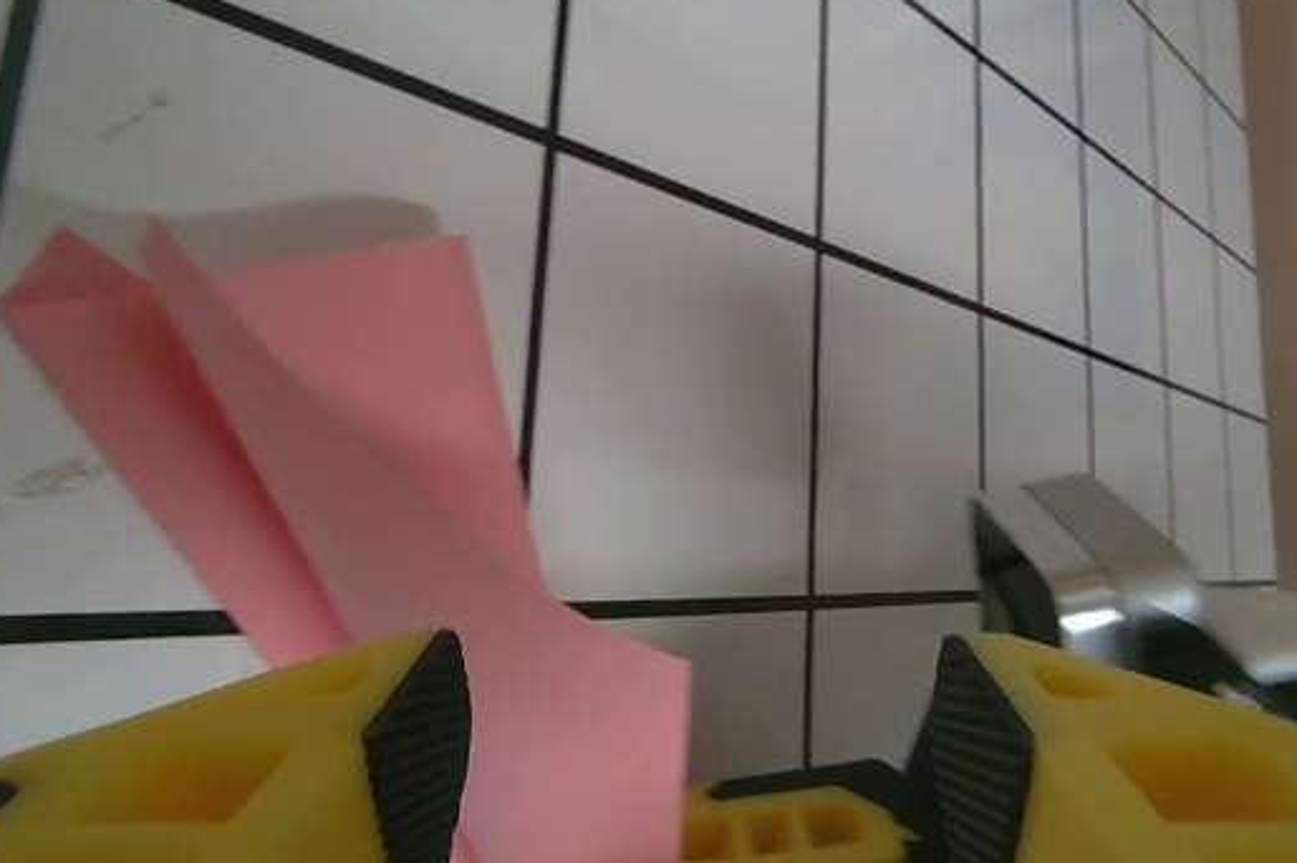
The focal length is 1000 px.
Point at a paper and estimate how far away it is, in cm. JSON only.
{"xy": [301, 415], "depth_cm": 16.5}
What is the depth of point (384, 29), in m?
0.191
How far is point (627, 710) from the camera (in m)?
0.157
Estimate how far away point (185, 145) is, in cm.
16.1
